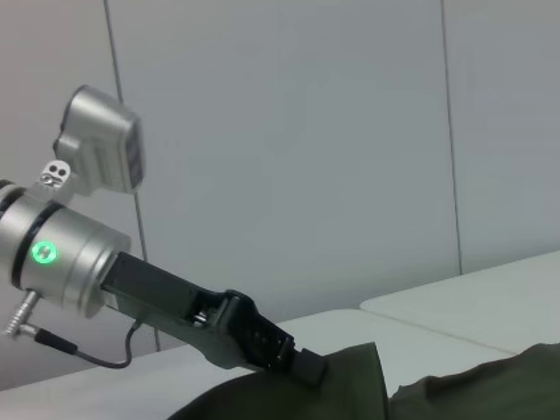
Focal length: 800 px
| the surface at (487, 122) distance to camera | 101cm |
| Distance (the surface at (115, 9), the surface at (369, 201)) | 35cm |
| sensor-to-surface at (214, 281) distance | 88cm |
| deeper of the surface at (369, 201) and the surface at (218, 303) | The surface at (369, 201) |
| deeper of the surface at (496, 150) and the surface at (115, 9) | The surface at (496, 150) |
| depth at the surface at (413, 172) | 97cm |
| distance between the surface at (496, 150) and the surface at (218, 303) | 62cm |
